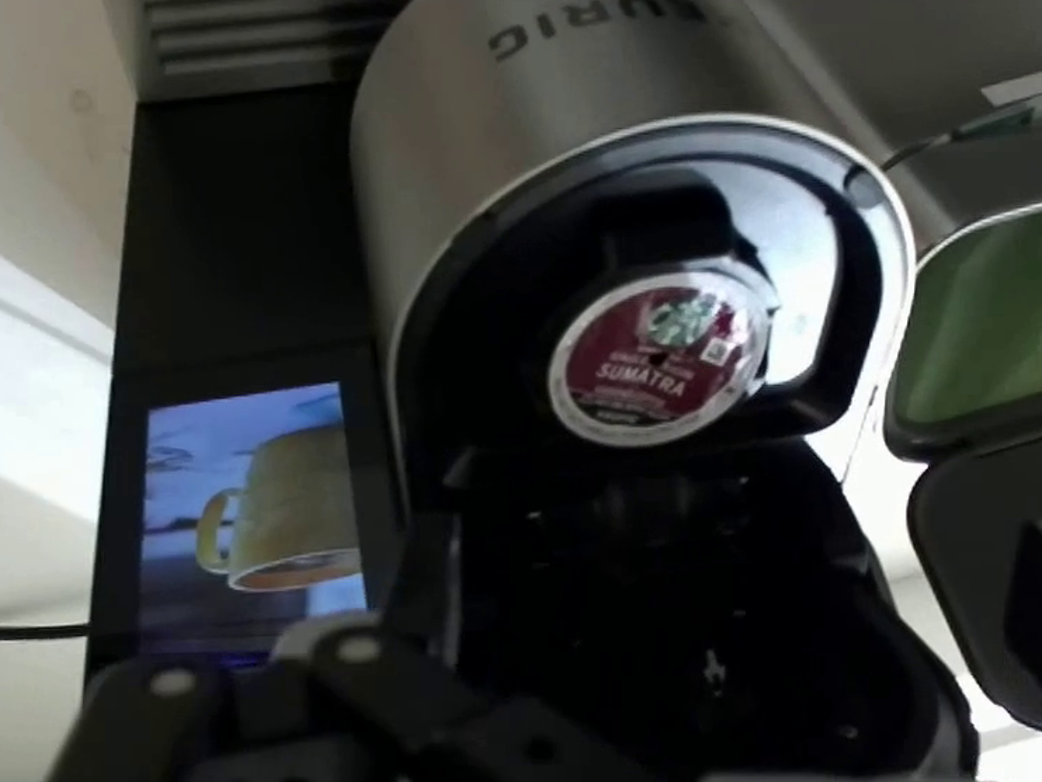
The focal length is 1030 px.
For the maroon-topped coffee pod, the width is 2.0 inches.
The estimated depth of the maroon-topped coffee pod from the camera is 8.9 inches.
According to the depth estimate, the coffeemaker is 8.0 inches from the camera.
